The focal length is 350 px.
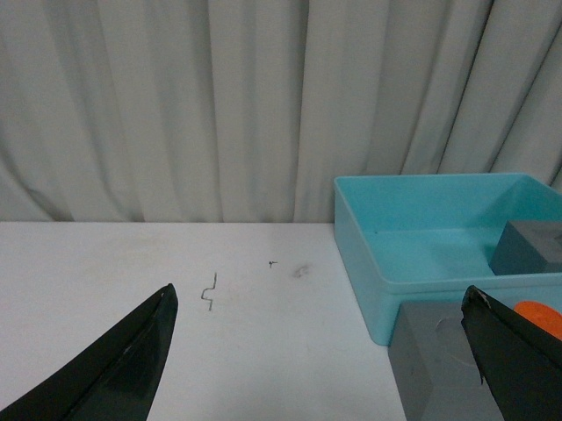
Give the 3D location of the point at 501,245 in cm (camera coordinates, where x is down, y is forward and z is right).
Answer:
(4.0, 47.1, 30.0)

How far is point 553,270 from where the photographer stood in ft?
1.290

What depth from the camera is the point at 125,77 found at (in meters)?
0.445

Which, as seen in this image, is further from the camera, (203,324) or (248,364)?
(203,324)

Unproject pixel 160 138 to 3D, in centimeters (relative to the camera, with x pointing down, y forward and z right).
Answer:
(-11.0, 49.6, -17.1)

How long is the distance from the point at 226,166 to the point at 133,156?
0.136 m

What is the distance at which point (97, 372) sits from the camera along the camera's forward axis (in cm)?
6.7

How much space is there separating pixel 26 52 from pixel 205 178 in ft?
0.892

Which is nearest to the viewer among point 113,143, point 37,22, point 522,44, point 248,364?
point 248,364

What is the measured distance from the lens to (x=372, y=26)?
42.2 centimetres

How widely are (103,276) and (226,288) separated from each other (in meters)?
0.179

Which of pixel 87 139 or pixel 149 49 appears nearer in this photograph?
pixel 149 49

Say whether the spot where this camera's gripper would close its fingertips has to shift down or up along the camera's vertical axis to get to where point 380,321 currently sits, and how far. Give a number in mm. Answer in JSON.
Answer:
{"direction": "down", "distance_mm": 90}

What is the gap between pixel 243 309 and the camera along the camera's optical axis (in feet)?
1.440

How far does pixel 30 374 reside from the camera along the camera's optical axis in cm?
36.2

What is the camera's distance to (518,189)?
55.6 centimetres

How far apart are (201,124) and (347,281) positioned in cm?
30.0

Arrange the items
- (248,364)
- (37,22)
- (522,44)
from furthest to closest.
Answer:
(522,44)
(37,22)
(248,364)

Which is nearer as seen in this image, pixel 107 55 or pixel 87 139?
pixel 107 55

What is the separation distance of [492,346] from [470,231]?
0.562 meters

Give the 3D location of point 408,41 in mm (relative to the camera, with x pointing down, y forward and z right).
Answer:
(-224, 447, 165)

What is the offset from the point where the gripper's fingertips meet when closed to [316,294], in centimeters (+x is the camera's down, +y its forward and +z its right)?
(8.2, 36.0, 3.8)

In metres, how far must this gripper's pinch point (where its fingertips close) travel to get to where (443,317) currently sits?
0.272

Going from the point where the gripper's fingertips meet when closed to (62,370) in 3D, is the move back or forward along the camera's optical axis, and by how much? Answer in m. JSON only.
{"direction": "back", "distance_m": 0.034}

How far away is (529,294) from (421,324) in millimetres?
132

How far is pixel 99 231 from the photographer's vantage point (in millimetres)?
581

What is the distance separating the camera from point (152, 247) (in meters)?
0.546
